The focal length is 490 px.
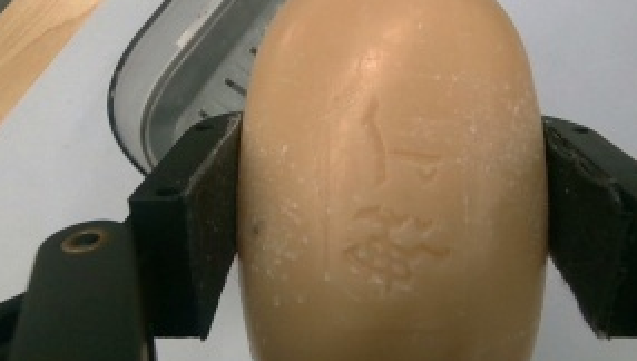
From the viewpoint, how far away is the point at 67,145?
235 millimetres

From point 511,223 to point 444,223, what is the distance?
0.013 metres

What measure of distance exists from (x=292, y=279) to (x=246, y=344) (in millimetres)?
137

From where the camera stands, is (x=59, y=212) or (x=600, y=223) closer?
(x=600, y=223)

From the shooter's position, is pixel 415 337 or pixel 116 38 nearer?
pixel 415 337

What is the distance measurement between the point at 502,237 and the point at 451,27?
0.127 feet

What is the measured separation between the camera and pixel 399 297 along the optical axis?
0.253 ft

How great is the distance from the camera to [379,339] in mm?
78

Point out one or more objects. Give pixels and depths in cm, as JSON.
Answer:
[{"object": "grey soap dish", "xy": [165, 76], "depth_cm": 18.9}, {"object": "tan oval soap bar", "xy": [390, 194], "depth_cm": 7.9}]

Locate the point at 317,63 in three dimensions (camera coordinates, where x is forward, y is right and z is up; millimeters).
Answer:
(87, 0, 21)

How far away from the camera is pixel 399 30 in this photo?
8.5cm

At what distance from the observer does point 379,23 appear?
0.283 feet

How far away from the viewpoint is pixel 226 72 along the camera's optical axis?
7.80 inches

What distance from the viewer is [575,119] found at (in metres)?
0.199

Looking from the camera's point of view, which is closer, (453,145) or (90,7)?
(453,145)

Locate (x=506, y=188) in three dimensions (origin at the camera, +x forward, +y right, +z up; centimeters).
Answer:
(8.2, 3.3, -0.1)

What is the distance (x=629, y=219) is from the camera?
0.228 feet
